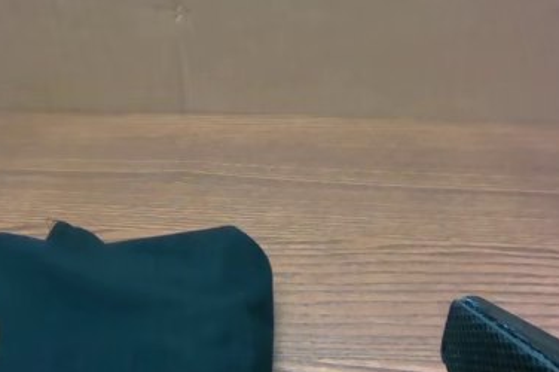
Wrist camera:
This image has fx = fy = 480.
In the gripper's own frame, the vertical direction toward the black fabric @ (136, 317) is down.
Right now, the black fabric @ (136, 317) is 7.0 in from the gripper tips.
